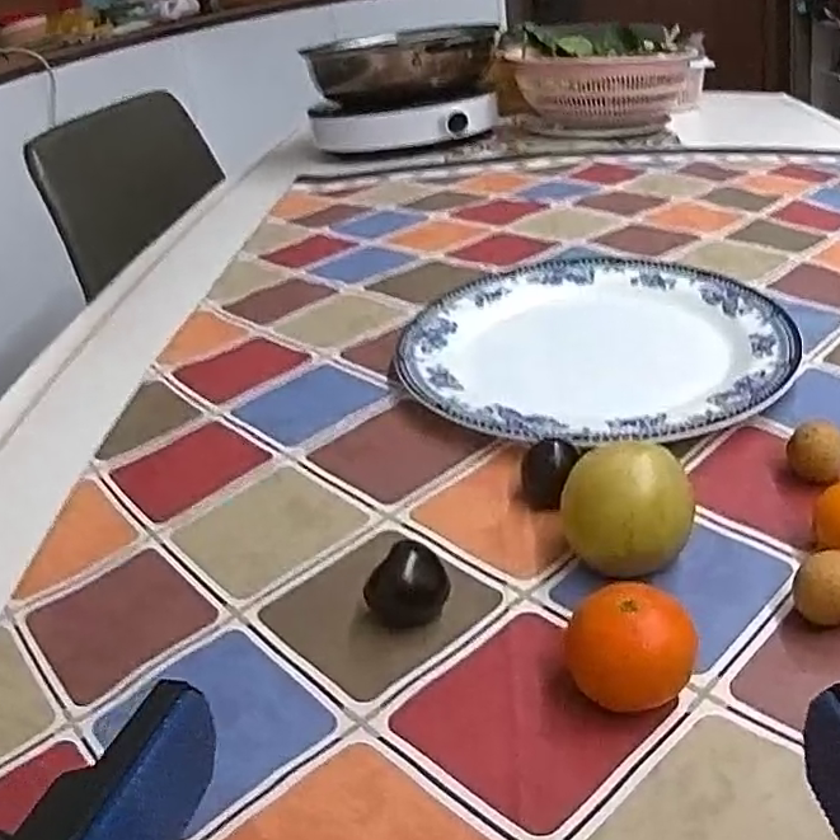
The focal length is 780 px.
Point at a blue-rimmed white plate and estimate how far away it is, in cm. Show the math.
Position in the image: (583, 348)
Opposite edges: (397, 350), (799, 350)
Size in the image = 799 − 397 = 402 px
True size ≈ 21.5 cm
Distance = focal length × true size ÷ size in the image = 780 × 21.5 ÷ 402 = 41.7 cm
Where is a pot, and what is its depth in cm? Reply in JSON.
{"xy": [365, 73], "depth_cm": 85.1}
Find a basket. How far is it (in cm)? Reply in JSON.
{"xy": [641, 89], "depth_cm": 84.0}
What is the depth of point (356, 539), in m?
0.312
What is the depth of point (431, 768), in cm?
22.2
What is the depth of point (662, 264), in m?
0.496
